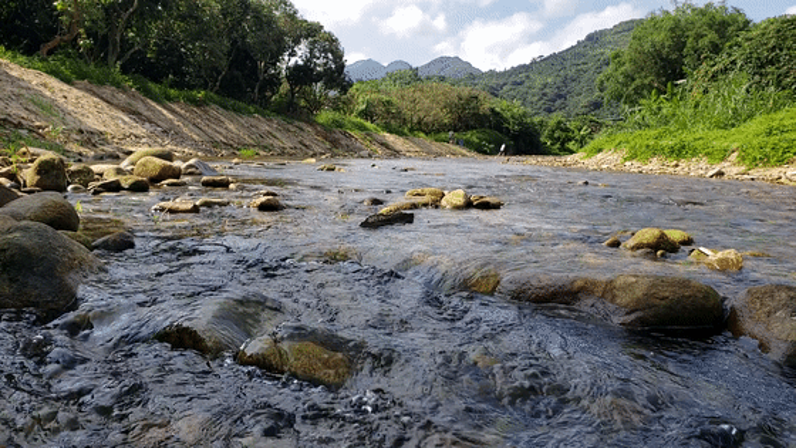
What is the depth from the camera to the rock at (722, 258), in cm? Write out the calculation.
Edge pixels: (705, 261), (743, 260)
Real size parallel to the image plane ≈ 33.8 cm
Size in the image = √((743 - 705)² + (261 - 260)²) = 38 px
Focal length ≈ 530 px
Distance = focal length · real size / size in the image = 530 · 33.8 / 38 = 471.4 cm
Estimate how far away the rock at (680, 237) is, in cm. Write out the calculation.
Edge pixels: (663, 230), (693, 243)
Real size parallel to the image plane ≈ 35.3 cm
Size in the image = √((693 - 663)² + (243 - 230)²) = 33 px
Distance = focal length · real size / size in the image = 530 · 35.3 / 33 = 566.9 cm
